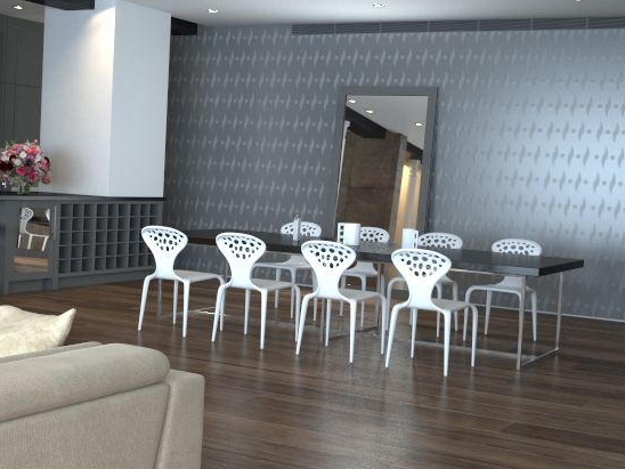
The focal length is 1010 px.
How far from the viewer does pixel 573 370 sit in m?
7.12

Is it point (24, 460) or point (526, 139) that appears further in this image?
point (526, 139)

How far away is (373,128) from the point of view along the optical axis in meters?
11.1

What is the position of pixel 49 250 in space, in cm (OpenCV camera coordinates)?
(-260, 16, 1009)

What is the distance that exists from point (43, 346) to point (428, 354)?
4401 mm

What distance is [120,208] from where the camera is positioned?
1114 centimetres

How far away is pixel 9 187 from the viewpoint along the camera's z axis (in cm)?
1253

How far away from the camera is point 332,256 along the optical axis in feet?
23.1

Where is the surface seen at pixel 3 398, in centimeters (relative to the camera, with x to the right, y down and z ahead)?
(-81, 43, 268)

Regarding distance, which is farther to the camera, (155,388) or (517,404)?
(517,404)

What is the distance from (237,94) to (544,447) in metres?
7.84

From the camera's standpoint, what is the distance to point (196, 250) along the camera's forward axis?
1240cm

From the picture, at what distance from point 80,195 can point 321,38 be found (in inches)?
127

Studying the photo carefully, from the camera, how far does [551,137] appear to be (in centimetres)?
1019

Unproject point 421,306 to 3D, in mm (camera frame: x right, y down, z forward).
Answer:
(733, 483, 6779)

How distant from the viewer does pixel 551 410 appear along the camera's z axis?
19.1ft

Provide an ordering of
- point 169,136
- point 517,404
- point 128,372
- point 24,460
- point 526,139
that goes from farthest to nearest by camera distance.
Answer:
point 169,136, point 526,139, point 517,404, point 128,372, point 24,460

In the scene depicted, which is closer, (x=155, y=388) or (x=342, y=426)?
(x=155, y=388)

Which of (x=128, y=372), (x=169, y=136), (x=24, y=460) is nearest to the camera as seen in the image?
(x=24, y=460)

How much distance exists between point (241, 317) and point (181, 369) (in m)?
2.27

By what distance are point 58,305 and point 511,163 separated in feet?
15.5

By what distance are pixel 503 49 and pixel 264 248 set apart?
4.36m

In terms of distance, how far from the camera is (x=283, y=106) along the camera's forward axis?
1174 centimetres
